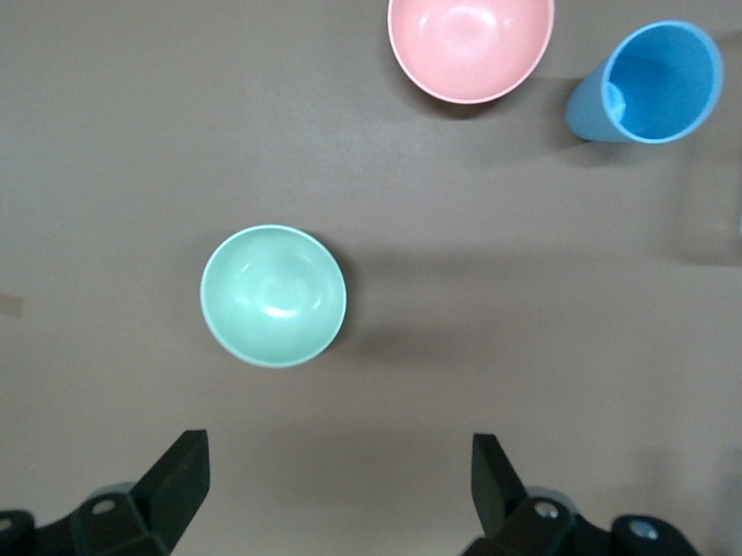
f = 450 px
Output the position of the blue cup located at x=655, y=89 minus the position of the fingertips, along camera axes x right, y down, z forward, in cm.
[25.0, -22.2, 21.4]

